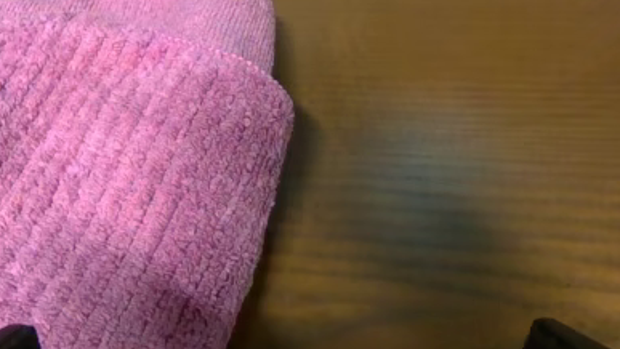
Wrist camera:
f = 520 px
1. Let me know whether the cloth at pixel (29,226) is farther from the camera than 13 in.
No
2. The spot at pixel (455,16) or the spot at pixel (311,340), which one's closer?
The spot at pixel (311,340) is the nearer one.
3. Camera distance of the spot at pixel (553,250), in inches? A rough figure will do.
It's about 8 in away.
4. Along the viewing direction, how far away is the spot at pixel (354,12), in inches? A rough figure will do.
Estimated at 10 in.
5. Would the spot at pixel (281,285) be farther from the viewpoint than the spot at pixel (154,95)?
Yes
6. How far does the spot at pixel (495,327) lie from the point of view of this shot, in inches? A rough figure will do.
Its depth is about 7 in.
